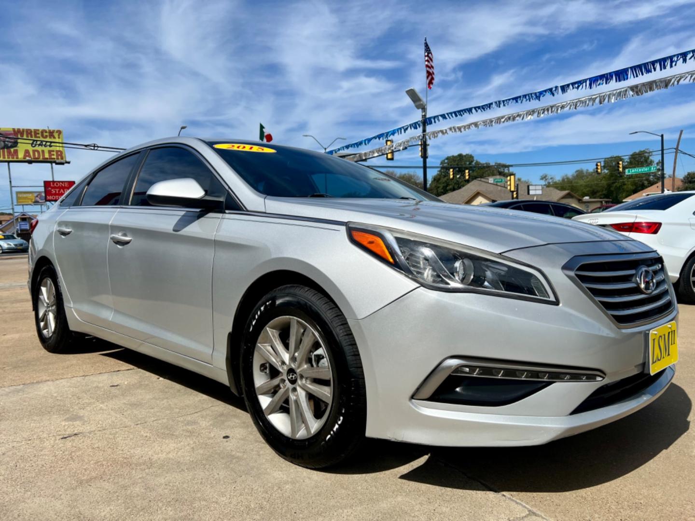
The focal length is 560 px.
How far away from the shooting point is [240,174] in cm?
294

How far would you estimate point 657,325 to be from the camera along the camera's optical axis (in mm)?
2258

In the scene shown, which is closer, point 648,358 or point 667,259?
point 648,358

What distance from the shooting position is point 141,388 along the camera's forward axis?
3482 millimetres

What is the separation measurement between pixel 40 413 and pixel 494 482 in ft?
7.82

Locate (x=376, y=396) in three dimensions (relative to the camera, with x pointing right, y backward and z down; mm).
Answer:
(105, -2061, 499)

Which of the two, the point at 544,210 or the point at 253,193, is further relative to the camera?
the point at 544,210

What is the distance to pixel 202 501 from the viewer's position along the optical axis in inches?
82.2

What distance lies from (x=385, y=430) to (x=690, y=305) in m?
5.92

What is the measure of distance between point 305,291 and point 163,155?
175 cm

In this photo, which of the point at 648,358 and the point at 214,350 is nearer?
the point at 648,358

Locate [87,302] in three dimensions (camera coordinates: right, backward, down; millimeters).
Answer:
(-1759, -3791, 282)

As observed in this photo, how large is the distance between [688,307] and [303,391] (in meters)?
5.70

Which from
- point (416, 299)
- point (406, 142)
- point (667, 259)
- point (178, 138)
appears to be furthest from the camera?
point (406, 142)

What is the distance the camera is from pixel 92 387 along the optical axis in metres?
3.50

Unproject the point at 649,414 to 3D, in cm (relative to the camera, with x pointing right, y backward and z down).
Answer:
(159, -296, 81)

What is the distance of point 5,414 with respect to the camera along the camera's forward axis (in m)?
3.03

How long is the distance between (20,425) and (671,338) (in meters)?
3.13

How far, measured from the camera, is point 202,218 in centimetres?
291

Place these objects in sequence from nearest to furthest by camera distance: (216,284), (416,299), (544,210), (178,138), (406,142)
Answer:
(416,299) → (216,284) → (178,138) → (544,210) → (406,142)

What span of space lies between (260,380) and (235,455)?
35 centimetres

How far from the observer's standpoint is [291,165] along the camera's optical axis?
129 inches

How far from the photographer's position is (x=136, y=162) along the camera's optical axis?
147 inches
